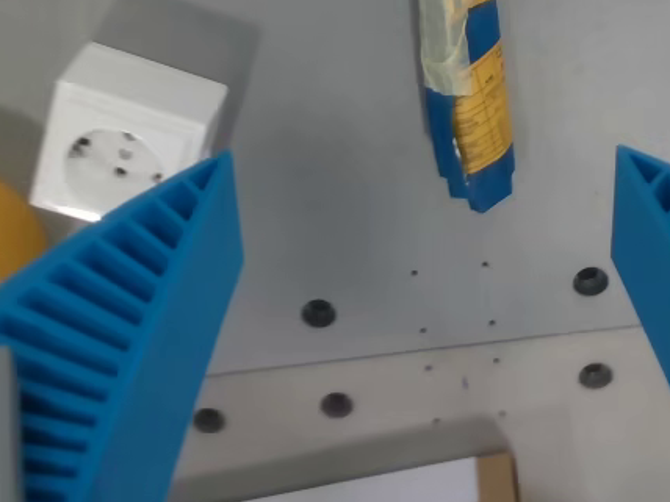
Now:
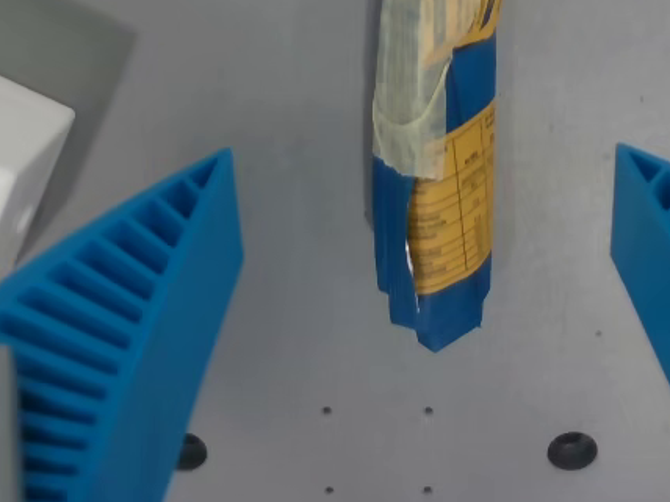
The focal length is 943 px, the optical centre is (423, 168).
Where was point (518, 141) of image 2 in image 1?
[520, 65]
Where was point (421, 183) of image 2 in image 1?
[458, 99]
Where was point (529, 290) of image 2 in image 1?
[542, 167]
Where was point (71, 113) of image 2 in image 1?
[226, 88]
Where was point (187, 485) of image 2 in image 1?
[321, 338]
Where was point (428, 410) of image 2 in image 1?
[484, 264]
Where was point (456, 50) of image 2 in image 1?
[469, 10]
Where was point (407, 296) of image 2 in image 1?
[459, 177]
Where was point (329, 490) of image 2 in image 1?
[423, 330]
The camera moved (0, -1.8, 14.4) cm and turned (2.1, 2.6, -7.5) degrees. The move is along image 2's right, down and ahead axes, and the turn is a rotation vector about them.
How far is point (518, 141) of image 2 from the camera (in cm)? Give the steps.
Match in image 1: (520, 65)
Lens distortion: small
Corrected for the turn = (520, 65) rotated by (-2.1, -2.6, 7.5) degrees = (487, 111)
Parallax in x = 487 - 518 = -31 px
Pixels from centre = 487 - 423 = 64 px
Depth = (focal length * move right - pixels from centre * move ahead) / parallax = (943 * 0 - 64 * 14.4) / (-31) = (0 - 921.6) / (-31) = -921.6 / (-31) = 29.7 cm
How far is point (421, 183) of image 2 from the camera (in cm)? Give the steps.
Match in image 1: (458, 99)
Lens distortion: small
Corrected for the turn = (458, 99) rotated by (-2.1, -2.6, 7.5) degrees = (422, 136)
Parallax in y = 136 - 183 = -47 px
Pixels from centre = 136 - 168 = -32 px
Depth = (focal length * move down - pixels from centre * move ahead) / parallax = (943 * (-1.8) - (-32) * 14.4) / (-47) = (-1697.4 - (-460.8)) / (-47) = -1236.6 / (-47) = 26.3 cm
